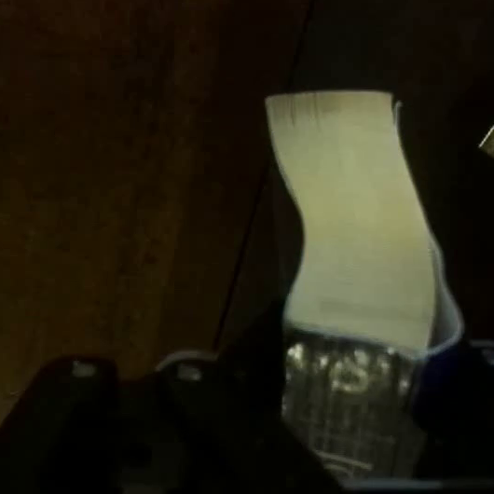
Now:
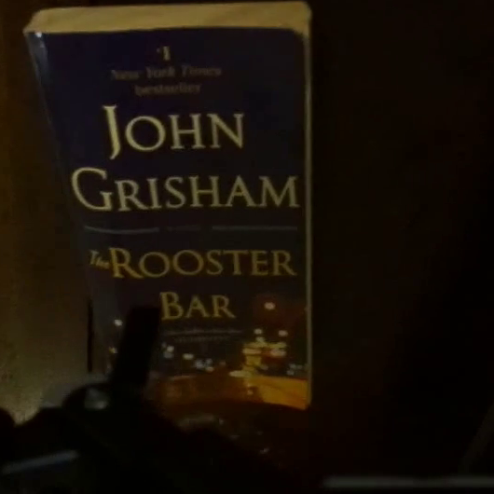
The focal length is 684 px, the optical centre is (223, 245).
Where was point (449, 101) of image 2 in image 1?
[474, 285]
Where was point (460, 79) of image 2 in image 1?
[482, 272]
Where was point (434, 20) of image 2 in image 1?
[470, 237]
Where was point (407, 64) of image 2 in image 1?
[451, 263]
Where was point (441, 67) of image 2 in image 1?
[471, 265]
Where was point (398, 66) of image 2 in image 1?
[445, 264]
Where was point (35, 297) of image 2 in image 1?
hidden
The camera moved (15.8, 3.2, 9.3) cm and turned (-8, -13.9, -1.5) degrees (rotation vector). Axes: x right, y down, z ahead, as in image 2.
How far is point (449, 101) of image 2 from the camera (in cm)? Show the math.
In image 1: (474, 285)
Lens distortion: small
With the camera's turn undone = (474, 285) rotated by (8, 13.9, 1.5) degrees = (686, 198)
Parallax in x = 686 − 449 = 237 px
Pixels from centre = 686 − 223 = 463 px
Depth = (focal length × move right − pixels from centre × move ahead) ÷ parallax = (684 × 15.8 − 463 × 9.3) ÷ 237 = (10807.2 − 4305.9) ÷ 237 = 6501.3 ÷ 237 = 27.4 cm
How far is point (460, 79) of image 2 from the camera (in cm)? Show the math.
In image 1: (482, 272)
Lens distortion: small
With the camera's turn undone = (482, 272) rotated by (8, 13.9, 1.5) degrees = (698, 183)
Parallax in x = 698 − 460 = 238 px
Pixels from centre = 698 − 223 = 475 px
Depth = (focal length × move right − pixels from centre × move ahead) ÷ parallax = (684 × 15.8 − 475 × 9.3) ÷ 238 = (10807.2 − 4417.5) ÷ 238 = 6389.7 ÷ 238 = 26.8 cm
